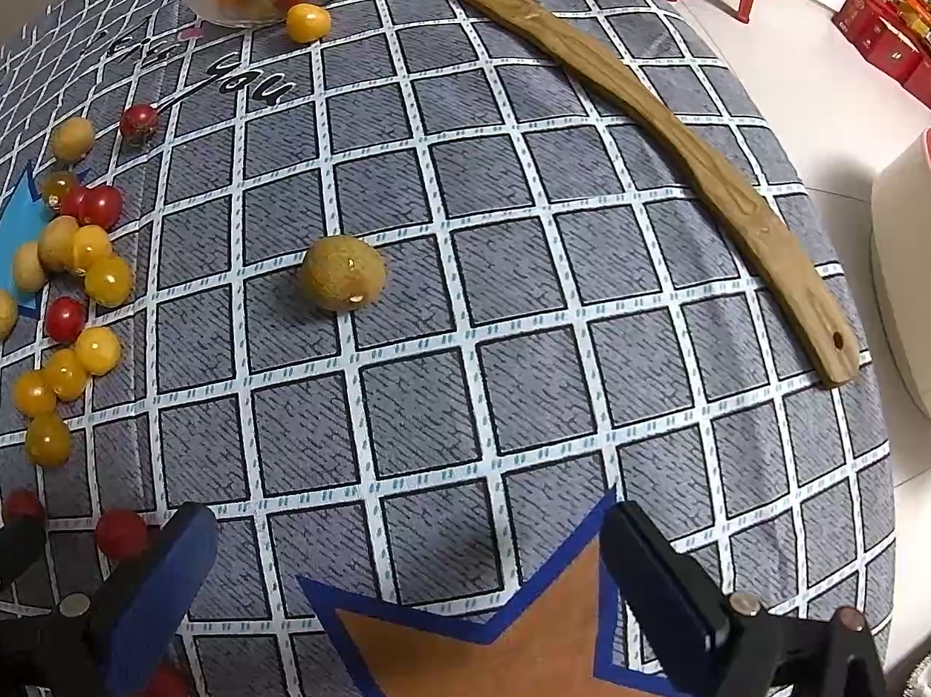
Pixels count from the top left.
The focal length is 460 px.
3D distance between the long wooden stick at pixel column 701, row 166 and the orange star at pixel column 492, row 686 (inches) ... 8
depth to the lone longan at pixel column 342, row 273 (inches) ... 5
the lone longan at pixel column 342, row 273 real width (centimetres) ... 3
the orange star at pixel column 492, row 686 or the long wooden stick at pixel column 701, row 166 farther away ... long wooden stick
